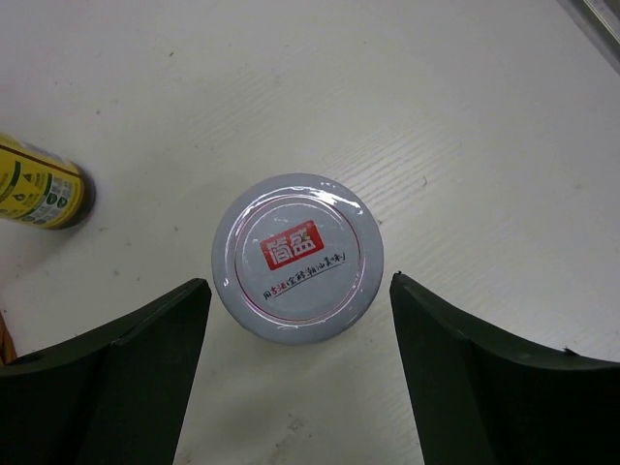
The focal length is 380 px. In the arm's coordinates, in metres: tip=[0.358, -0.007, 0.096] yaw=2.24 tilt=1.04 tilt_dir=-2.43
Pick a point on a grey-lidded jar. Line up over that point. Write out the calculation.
Grey-lidded jar: at (297, 256)
Where the gripper would land: (298, 285)
Gap right in the picture ≈ 0.001 m
Gap up in the picture ≈ 0.009 m
Picture right, in the arm's axes = (cos(yaw), sin(yaw)) = (cos(2.24), sin(2.24)) = (-0.620, 0.784)
Picture up, in the arm's axes = (-sin(yaw), cos(yaw)) = (-0.784, -0.620)
Move = gap right × picture right + gap up × picture up = 0.001 × (-0.620, 0.784) + 0.009 × (-0.784, -0.620) = (-0.008, -0.005) m
Target = tip + move = (0.358, -0.007) + (-0.008, -0.005) = (0.350, -0.012) m
Distance to move = √((-0.008)² + (-0.005)²) = 0.009 m
Already lined up (within 0.02 m)? 0.009 < 0.02, so yes
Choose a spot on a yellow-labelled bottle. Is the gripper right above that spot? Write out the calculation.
Yellow-labelled bottle: at (39, 194)
Where the gripper would land: (298, 285)
Gap right in the picture ≈ -0.138 m
Gap up in the picture ≈ 0.049 m
Picture right, in the arm's axes = (cos(yaw), sin(yaw)) = (cos(2.24), sin(2.24)) = (-0.620, 0.784)
Picture up, in the arm's axes = (-sin(yaw), cos(yaw)) = (-0.784, -0.620)
Move = gap right × picture right + gap up × picture up = -0.138 × (-0.620, 0.784) + 0.049 × (-0.784, -0.620) = (0.047, -0.139) m
Target = tip + move = (0.358, -0.007) + (0.047, -0.139) = (0.405, -0.146) m
Distance to move = √(0.047² + (-0.139)²) = 0.147 m
Lined up (within 0.02 m)? 0.147 ≥ 0.02, so no
